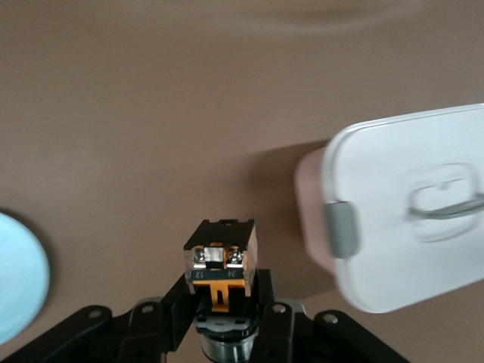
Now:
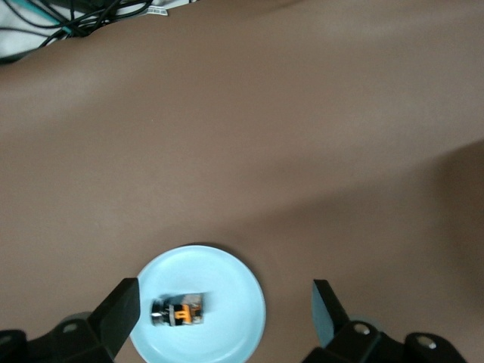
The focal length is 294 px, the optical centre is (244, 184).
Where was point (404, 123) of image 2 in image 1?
[222, 119]
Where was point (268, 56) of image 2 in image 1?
[94, 26]
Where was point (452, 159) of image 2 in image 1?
[262, 159]
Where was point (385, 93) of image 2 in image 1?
[209, 87]
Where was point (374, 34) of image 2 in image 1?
[207, 30]
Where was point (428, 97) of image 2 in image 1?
[248, 99]
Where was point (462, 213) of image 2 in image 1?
[264, 209]
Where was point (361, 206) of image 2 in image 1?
[170, 190]
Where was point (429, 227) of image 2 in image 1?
[232, 218]
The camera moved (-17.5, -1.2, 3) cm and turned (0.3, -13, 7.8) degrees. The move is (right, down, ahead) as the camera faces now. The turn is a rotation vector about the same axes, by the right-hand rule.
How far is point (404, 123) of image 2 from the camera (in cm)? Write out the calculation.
Same point in image 1: (222, 119)
Lens distortion: small
Without the rotation = (222, 119) rotated by (-0.3, 13, -7.8) degrees = (280, 119)
Shift in x = 280 - 404 = -124 px
Pixels from centre = 280 - 244 = 36 px
Depth = (focal length * move right - pixels from centre * move ahead) / shift = (294 * (-17.5) - 36 * 3) / (-124) = (-5145 - 108) / (-124) = -5253 / (-124) = 42.4 cm
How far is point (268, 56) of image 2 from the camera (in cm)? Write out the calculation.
Same point in image 1: (94, 26)
Lens distortion: small
Without the rotation = (94, 26) rotated by (-0.3, 13, -7.8) degrees = (153, 57)
Shift in x = 153 - 268 = -115 px
Pixels from centre = 153 - 244 = -91 px
Depth = (focal length * move right - pixels from centre * move ahead) / shift = (294 * (-17.5) - (-91) * 3) / (-115) = (-5145 - (-273)) / (-115) = -4872 / (-115) = 42.4 cm
